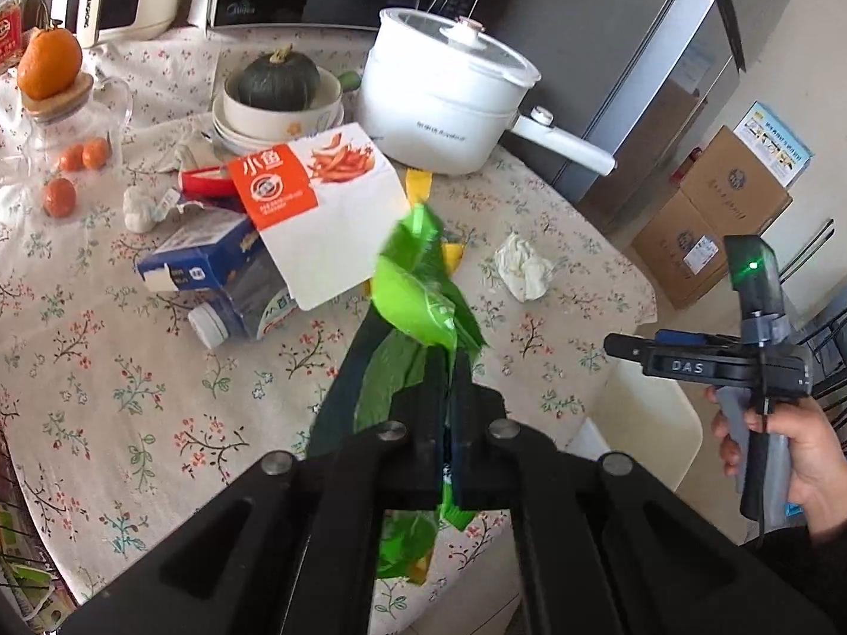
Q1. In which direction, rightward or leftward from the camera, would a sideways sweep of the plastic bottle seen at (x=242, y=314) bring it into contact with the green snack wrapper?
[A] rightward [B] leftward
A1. [A]

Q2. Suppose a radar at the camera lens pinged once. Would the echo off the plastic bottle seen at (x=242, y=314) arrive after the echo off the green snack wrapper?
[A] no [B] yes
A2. [B]

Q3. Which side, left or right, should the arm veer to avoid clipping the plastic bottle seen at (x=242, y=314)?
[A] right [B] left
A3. [A]

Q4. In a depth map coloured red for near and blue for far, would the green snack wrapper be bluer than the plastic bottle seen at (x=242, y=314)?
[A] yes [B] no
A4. [B]

